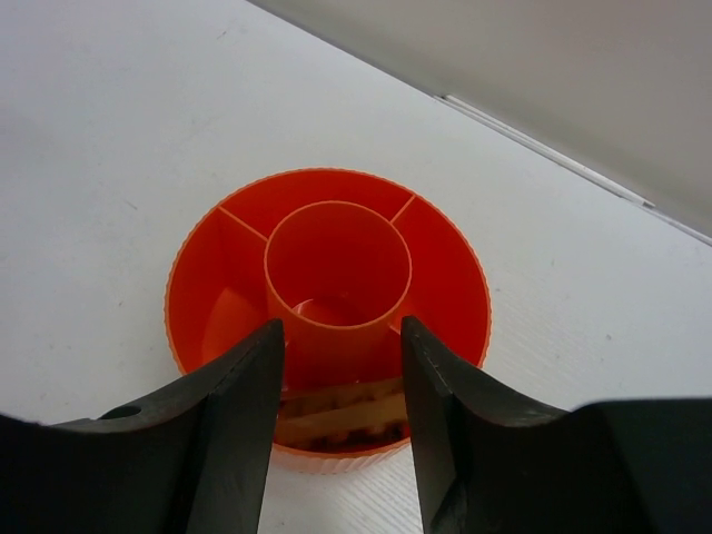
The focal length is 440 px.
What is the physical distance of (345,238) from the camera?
0.22 metres

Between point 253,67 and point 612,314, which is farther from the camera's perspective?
point 253,67

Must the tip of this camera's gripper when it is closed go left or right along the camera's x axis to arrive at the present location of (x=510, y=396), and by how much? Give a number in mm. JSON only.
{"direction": "right", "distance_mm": 33}

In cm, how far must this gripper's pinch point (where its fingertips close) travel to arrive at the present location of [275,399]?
3.3

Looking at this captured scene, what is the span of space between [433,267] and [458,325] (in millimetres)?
36

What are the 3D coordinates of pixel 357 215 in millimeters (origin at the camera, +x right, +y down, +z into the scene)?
(0, -25, 202)

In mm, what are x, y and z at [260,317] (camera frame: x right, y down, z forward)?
(-59, 29, 268)

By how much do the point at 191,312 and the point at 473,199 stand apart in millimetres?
249

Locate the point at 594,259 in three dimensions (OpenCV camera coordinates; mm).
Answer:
(193, -9, 357)

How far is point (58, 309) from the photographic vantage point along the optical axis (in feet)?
0.91

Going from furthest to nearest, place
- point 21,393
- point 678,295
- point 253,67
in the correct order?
point 253,67 → point 678,295 → point 21,393

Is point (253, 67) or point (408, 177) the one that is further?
point (253, 67)

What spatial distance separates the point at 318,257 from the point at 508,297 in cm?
16.6

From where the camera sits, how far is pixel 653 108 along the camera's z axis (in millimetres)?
367

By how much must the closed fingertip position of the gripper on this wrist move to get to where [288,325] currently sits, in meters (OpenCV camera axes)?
(-0.023, 0.003, 0.027)

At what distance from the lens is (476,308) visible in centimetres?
21.3

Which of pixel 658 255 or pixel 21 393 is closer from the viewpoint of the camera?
pixel 21 393

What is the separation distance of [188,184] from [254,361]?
0.27m

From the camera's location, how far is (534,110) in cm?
42.8

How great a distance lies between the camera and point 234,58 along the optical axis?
431mm

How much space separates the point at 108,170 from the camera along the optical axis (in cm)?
34.0

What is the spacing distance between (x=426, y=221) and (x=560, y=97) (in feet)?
0.86

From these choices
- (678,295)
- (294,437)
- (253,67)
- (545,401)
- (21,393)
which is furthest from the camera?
(253,67)

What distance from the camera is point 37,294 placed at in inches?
11.08

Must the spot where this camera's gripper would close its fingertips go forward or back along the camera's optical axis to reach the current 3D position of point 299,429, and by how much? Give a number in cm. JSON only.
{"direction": "forward", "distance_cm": 3.9}

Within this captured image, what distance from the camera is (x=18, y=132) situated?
1.141 feet

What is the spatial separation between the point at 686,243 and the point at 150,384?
439 mm
